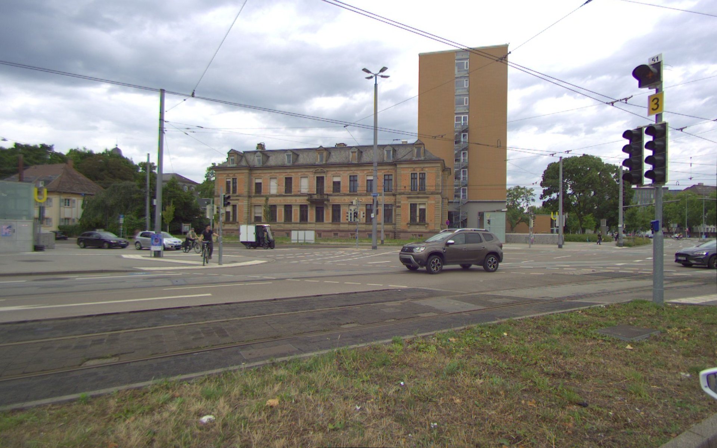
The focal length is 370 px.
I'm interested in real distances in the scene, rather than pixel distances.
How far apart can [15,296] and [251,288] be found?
480 centimetres

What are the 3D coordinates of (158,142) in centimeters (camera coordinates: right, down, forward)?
(-1122, -450, 2031)

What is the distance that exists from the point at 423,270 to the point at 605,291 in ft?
18.8

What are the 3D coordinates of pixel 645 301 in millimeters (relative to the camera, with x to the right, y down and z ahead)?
(5589, 1406, 7218)

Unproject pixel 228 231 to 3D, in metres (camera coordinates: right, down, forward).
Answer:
(-20.98, 0.73, 58.09)

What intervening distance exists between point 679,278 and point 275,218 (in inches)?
2010

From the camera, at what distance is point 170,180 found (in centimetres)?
6120

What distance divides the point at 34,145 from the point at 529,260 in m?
95.6

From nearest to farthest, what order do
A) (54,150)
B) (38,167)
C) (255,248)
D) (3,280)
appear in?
(3,280)
(255,248)
(38,167)
(54,150)

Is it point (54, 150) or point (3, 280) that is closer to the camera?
point (3, 280)

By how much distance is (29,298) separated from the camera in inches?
291

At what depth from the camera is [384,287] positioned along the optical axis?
30.3 feet

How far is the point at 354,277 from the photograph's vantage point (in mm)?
11226

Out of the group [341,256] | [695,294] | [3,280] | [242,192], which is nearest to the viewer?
[695,294]

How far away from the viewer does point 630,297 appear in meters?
7.76

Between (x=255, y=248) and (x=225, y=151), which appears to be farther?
(x=225, y=151)

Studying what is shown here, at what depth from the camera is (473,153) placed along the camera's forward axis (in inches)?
2986

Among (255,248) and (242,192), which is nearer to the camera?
(255,248)

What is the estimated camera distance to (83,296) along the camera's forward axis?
785 centimetres

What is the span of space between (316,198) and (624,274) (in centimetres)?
4568

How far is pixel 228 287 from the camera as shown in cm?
918

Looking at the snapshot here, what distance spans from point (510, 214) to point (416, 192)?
31014mm

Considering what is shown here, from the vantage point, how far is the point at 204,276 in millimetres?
11321
